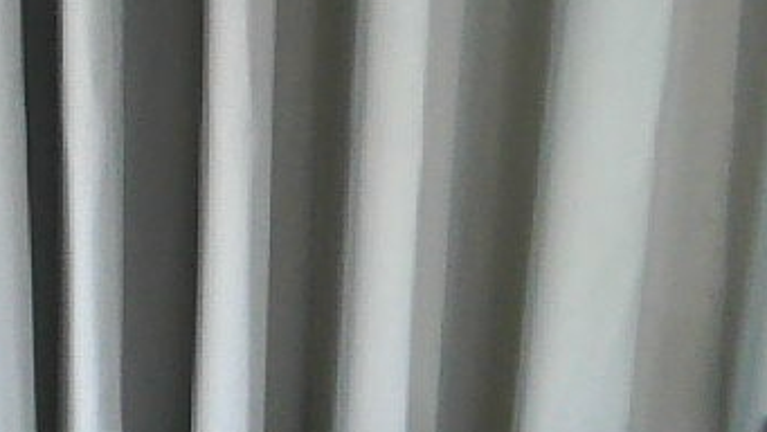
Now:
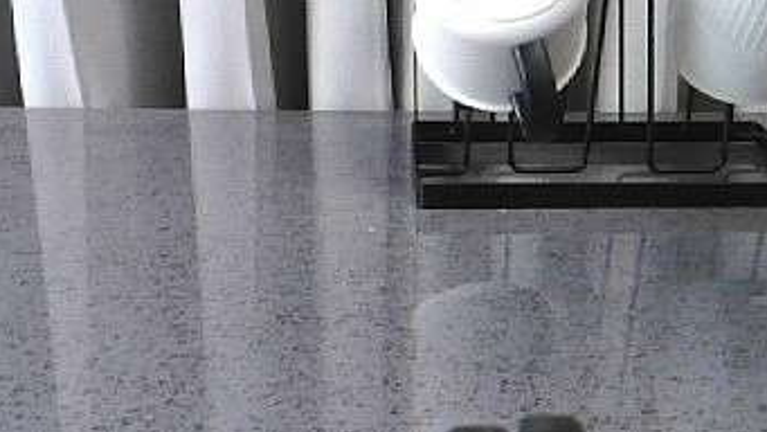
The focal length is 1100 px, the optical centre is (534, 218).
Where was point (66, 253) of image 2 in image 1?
out of view
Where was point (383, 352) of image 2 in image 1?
out of view
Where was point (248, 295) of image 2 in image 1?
out of view
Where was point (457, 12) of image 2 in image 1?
out of view
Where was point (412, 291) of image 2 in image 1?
out of view
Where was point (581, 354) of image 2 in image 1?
out of view
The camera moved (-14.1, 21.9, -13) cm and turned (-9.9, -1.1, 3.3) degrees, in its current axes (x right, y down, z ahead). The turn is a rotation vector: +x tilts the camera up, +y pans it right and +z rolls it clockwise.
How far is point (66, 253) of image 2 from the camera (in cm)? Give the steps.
Same point in image 1: out of view, so can't triangulate
Depth by eye ≈ 50.9 cm
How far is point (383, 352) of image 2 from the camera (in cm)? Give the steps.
Same point in image 1: out of view, so can't triangulate
Depth by eye ≈ 42.2 cm
